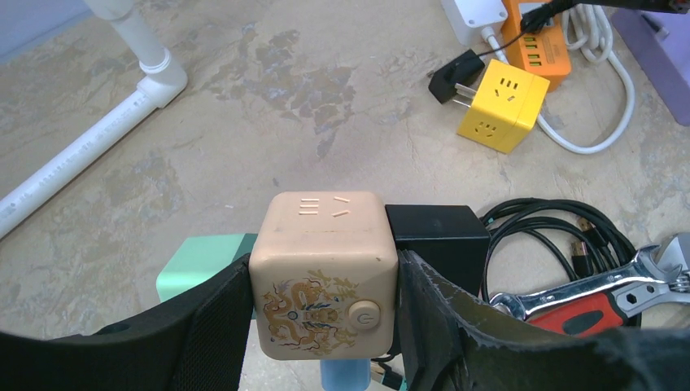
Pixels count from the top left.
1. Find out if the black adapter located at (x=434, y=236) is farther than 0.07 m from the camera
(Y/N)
Y.
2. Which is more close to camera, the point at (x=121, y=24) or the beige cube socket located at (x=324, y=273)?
beige cube socket located at (x=324, y=273)
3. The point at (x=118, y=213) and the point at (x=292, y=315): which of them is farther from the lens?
point at (x=118, y=213)
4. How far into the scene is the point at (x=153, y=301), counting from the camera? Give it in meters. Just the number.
0.333
